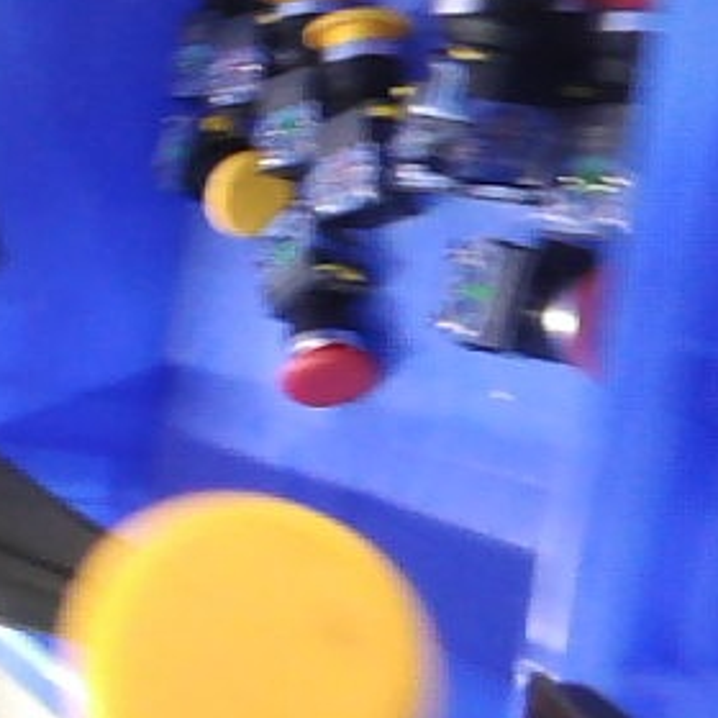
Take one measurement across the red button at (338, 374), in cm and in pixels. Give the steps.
Real span ≈ 3.6 cm
Opposite edges: (283, 374), (378, 374)
Span in the image = 378 - 283 = 95 px
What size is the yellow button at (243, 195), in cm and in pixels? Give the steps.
Real span ≈ 3.3 cm
Opposite edges: (216, 168), (270, 222)
Span in the image = √((270 - 216)² + (222 - 168)²) = 76 px
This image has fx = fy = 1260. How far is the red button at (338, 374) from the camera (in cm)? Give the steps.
Depth = focal length × real span / span in the image = 1260 × 3.6 / 95 = 47.7 cm
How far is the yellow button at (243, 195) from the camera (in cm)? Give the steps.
Depth = focal length × real span / span in the image = 1260 × 3.3 / 76 = 54.7 cm
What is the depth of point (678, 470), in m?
0.195
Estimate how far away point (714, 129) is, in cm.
18.9
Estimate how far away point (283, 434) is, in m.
0.536
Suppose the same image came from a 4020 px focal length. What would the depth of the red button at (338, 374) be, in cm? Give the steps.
Depth = focal length × real span / span in the image = 4020 × 3.6 / 95 = 152.3 cm
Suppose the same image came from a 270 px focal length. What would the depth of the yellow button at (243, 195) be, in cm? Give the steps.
Depth = focal length × real span / span in the image = 270 × 3.3 / 76 = 11.7 cm
